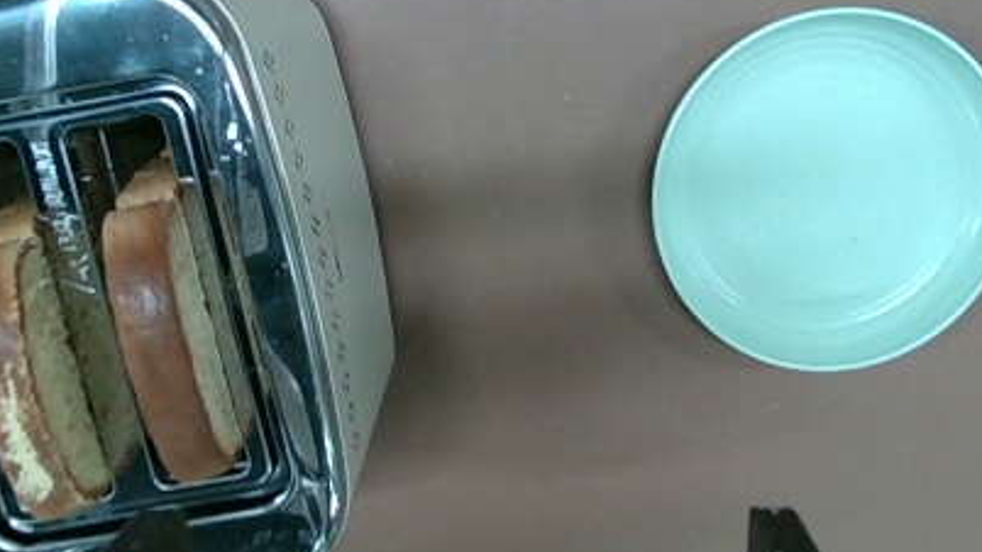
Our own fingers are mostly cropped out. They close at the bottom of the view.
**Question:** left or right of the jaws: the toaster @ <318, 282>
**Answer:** Left.

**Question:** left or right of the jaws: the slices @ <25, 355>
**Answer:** Left.

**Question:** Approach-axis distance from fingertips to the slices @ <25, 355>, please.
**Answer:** 13.6 centimetres.

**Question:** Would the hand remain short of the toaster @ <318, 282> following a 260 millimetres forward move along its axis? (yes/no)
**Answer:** No.

